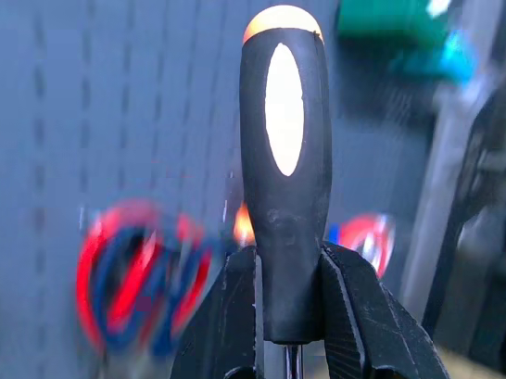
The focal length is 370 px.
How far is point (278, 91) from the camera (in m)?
0.093
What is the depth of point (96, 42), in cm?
21.7
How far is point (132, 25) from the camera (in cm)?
23.1
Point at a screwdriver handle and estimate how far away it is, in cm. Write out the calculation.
Pixel: (284, 87)
Endpoints: (242, 176), (331, 173)
Apparent span = √((331 − 242)² + (176 − 173)²) = 89 px
Actual span ≈ 2.4 cm
Distance from the camera = focal length × actual span / apparent span = 370 × 2.4 / 89 = 10.0 cm
